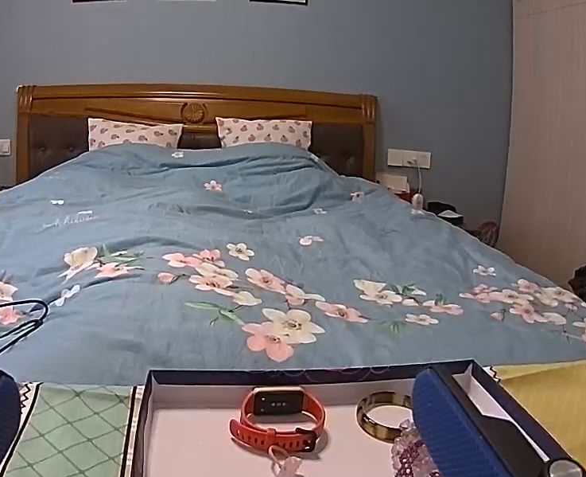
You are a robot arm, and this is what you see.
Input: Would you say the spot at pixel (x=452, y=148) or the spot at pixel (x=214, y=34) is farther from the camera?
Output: Farther: the spot at pixel (x=452, y=148)
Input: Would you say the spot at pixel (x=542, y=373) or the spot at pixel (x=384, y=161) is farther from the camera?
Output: Farther: the spot at pixel (x=384, y=161)
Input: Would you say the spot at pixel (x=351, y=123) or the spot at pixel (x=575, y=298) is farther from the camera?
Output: Farther: the spot at pixel (x=351, y=123)
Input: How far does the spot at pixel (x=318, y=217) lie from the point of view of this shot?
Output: Approximately 1.54 meters.
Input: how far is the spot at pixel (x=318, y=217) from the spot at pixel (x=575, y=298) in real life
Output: About 0.83 meters, straight-line.
